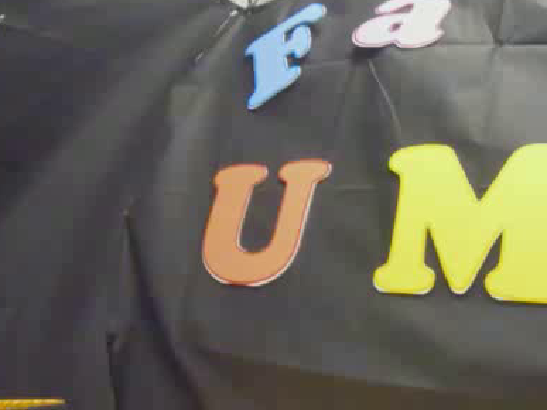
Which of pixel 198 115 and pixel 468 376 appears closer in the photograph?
pixel 468 376

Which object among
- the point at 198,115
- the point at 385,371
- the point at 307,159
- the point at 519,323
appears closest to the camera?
the point at 519,323

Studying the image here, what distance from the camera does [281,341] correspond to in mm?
845

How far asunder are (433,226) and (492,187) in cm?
12.9

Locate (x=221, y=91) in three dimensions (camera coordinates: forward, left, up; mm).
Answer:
(1335, 197, 381)

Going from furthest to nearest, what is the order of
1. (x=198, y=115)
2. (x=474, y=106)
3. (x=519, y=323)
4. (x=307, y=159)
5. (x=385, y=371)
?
1. (x=198, y=115)
2. (x=307, y=159)
3. (x=474, y=106)
4. (x=385, y=371)
5. (x=519, y=323)

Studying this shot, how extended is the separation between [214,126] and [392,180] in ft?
2.05

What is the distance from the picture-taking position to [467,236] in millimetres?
700

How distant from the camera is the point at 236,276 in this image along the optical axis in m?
0.99

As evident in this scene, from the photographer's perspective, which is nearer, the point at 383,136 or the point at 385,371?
the point at 385,371

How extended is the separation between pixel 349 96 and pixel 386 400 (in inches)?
28.53

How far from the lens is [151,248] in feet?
3.99

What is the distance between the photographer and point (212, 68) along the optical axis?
1430 mm

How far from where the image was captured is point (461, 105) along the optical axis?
0.83 m

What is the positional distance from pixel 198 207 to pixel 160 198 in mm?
189

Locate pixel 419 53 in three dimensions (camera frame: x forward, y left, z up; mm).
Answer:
(956, -278, 397)

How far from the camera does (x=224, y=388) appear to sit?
35.91 inches

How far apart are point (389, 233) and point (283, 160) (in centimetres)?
35.9

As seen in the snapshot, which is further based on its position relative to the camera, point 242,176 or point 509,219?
point 242,176

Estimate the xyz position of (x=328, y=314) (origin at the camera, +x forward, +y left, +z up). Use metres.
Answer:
(0.801, -0.099, -0.222)

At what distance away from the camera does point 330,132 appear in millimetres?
997

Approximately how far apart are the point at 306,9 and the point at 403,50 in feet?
1.62

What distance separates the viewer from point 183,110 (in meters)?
1.41
